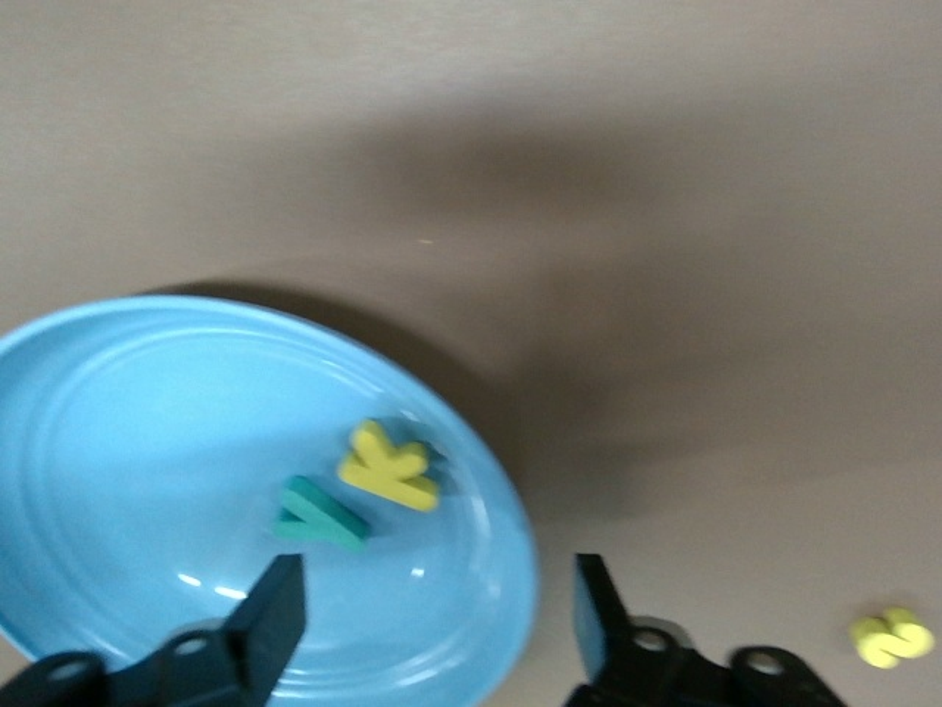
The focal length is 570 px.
sideways and up-down end effector shift to the blue plate at 133,441 = Left: 4.1 inches; up: 1.3 inches
the blue plate at 133,441 offset from the fingertips along pointing direction = 1.1 inches
